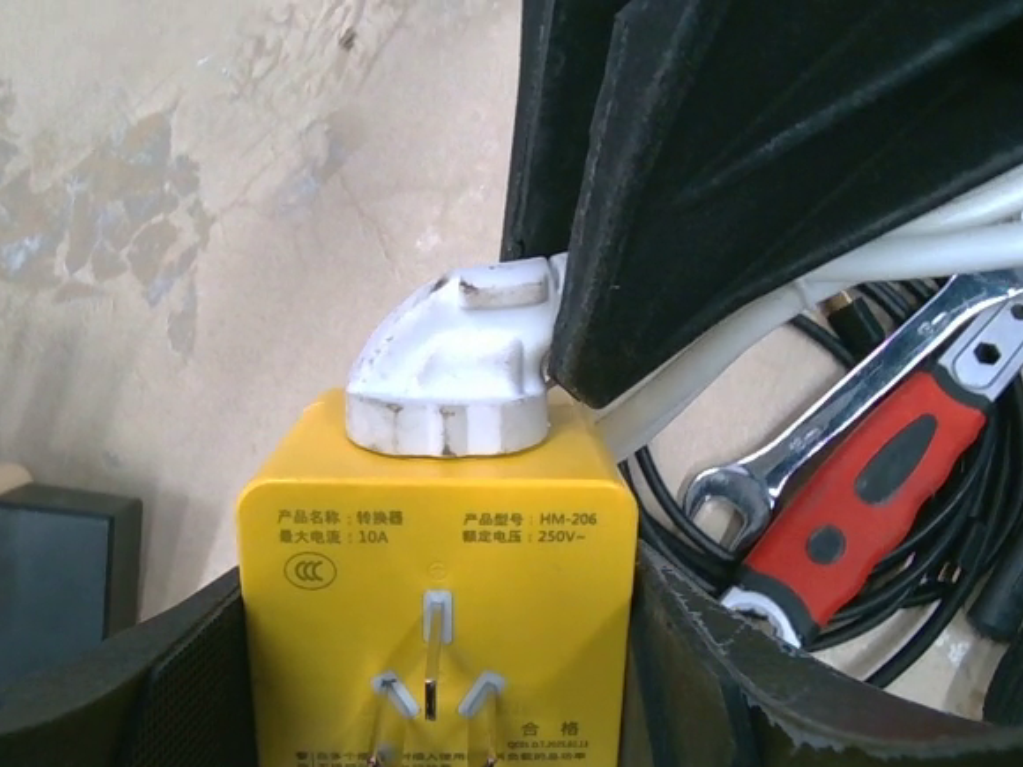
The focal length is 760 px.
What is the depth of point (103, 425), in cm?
32.2
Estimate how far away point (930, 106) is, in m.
0.104
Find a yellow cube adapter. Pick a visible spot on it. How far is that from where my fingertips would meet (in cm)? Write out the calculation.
Where the fingertips would meet: at (457, 554), depth ≈ 14.8 cm
Yellow cube adapter: at (438, 568), depth ≈ 11.2 cm
Ahead = object depth - fingertip depth = 11.2 - 14.8 = -3.6 cm
Right of the fingertips ≈ -0.1 cm
Down from the fingertips ≈ -0.4 cm
Distance = √(ahead² + right² + down²) = √((-3.6)² + (-0.1)² + (-0.4)²) = 3.6 cm
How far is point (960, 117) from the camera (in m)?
0.102
